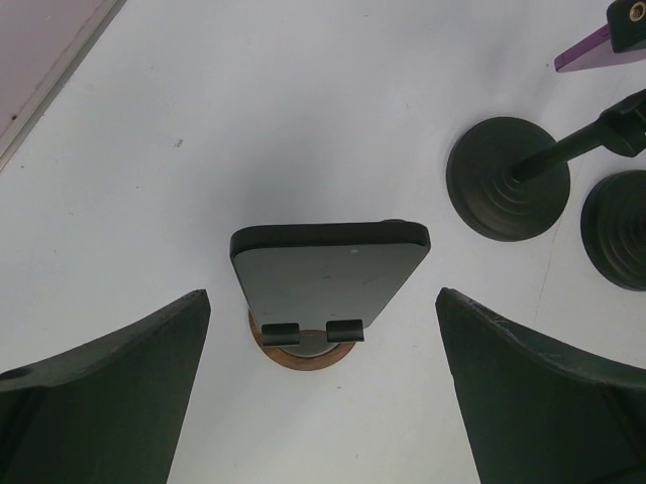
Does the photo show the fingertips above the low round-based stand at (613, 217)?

no

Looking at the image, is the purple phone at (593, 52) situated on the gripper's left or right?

right

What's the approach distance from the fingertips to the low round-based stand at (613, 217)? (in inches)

6

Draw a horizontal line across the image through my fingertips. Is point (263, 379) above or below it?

below

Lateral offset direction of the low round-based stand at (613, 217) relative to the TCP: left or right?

right

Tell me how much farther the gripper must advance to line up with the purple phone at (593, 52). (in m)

0.15

